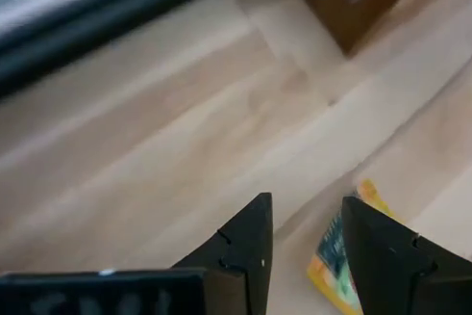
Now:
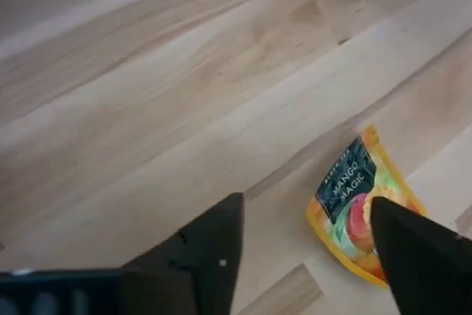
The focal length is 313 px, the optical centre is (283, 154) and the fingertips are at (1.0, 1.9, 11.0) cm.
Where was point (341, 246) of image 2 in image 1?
[348, 301]
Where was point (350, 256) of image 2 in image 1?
[355, 310]
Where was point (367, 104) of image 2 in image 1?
[362, 158]
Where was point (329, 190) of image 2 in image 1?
[329, 247]
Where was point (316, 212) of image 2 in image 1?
[318, 269]
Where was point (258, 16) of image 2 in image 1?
[251, 92]
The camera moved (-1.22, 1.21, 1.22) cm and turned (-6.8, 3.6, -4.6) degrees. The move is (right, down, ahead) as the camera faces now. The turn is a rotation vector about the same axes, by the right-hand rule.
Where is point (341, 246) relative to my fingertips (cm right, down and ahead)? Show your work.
Same point in image 1: (348, 301)
Lens distortion: small
Corrected for the turn = (348, 301) rotated by (6.8, -3.6, 4.6) degrees = (315, 260)
Parallax in x = 315 − 341 = -26 px
Pixels from centre = 315 − 283 = 32 px
Depth = (focal length × move right − pixels from centre × move ahead) ÷ parallax = (313 × (-1.22) − 32 × 1.22) ÷ (-26) = (-381.86 − 39.04) ÷ (-26) = -420.9 ÷ (-26) = 16.2 cm
Right of the camera = (x − centre x) × depth ÷ focal length = (341 − 283) × 16.2 ÷ 313 = 3.0 cm
Down from the camera = (y − centre y) × depth ÷ focal length = (246 − 154) × 16.2 ÷ 313 = 4.8 cm
Offset = (right, down, depth) − fingertips = (3.0, 4.8, 16.2) − (1.0, 1.9, 11.0) = (2.0, 2.9, 5.2) cm
Is that point where the fingertips would close? no
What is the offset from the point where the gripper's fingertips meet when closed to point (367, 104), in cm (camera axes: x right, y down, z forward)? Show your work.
Same point in image 1: (362, 158)
Lens distortion: small
Corrected for the turn = (362, 158) rotated by (6.8, -3.6, 4.6) degrees = (343, 126)
Parallax in x = 343 − 367 = -24 px
Pixels from centre = 343 − 283 = 60 px
Depth = (focal length × move right − pixels from centre × move ahead) ÷ parallax = (313 × (-1.22) − 60 × 1.22) ÷ (-24) = (-381.86 − 73.2) ÷ (-24) = -455.06 ÷ (-24) = 19.0 cm
Right of the camera = (x − centre x) × depth ÷ focal length = (367 − 283) × 19.0 ÷ 313 = 5.1 cm
Down from the camera = (y − centre y) × depth ÷ focal length = (104 − 154) × 19.0 ÷ 313 = -3.0 cm
Offset = (right, down, depth) − fingertips = (5.1, -3.0, 19.0) − (1.0, 1.9, 11.0) = (4.1, -4.9, 8.0) cm
Is that point where the fingertips would close? no
